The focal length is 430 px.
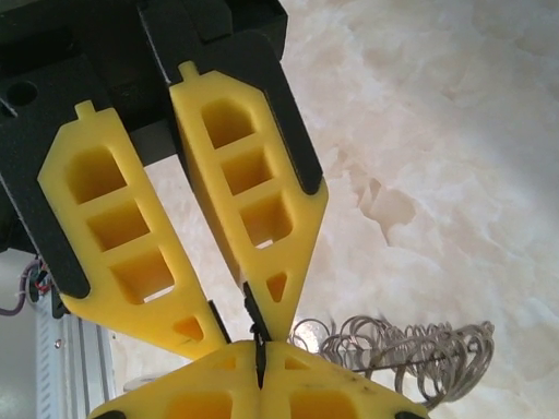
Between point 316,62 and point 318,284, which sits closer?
point 318,284

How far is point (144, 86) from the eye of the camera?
0.116 meters

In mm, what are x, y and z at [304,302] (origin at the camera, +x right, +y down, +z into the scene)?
(15, 60, 277)

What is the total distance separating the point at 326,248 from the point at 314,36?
184 mm

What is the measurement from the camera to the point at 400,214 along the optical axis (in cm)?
25.5

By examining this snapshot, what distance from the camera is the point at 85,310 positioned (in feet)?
0.279

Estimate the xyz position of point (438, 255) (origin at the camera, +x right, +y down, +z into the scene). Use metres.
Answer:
(0.085, 0.025, 0.234)

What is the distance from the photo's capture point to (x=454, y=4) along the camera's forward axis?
28.0 cm

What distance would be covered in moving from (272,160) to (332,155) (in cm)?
20.9

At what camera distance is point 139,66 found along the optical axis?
108 mm

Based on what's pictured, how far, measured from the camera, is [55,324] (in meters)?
0.464

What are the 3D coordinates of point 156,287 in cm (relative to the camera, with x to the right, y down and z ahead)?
(-3.1, 1.9, 10.6)

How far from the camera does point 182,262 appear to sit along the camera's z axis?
0.091 metres

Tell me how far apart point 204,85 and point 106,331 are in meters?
0.370

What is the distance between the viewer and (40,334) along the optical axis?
18.85 inches

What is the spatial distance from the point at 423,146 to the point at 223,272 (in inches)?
6.70

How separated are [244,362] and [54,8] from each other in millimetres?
86

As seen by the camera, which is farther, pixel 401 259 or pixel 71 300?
pixel 401 259

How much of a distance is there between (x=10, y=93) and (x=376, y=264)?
0.683 feet

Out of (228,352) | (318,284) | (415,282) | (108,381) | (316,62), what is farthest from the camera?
(108,381)

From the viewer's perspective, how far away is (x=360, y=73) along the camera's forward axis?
1.017 feet

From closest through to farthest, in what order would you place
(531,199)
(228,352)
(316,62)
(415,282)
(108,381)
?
1. (228,352)
2. (531,199)
3. (415,282)
4. (316,62)
5. (108,381)

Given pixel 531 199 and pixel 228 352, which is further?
pixel 531 199
